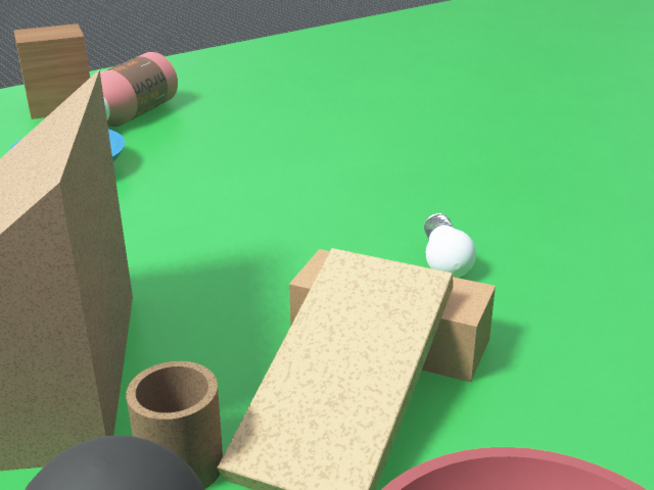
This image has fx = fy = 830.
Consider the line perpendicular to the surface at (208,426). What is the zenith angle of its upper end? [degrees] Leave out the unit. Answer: 89
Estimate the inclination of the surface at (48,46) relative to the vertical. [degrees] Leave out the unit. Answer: 0
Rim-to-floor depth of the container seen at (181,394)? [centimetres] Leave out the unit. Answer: 3.6
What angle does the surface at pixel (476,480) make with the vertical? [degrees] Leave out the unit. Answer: 31
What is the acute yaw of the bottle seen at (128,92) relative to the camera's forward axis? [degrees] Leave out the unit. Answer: 27
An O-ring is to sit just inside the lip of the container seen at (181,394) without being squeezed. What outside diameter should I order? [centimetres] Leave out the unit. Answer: 2.9
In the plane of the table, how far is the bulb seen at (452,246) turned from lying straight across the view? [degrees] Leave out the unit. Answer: 84
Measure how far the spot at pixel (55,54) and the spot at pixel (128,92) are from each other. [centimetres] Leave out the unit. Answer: 7.6
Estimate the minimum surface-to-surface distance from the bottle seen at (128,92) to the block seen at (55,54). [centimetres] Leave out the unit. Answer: 1.4
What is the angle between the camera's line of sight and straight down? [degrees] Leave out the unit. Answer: 60
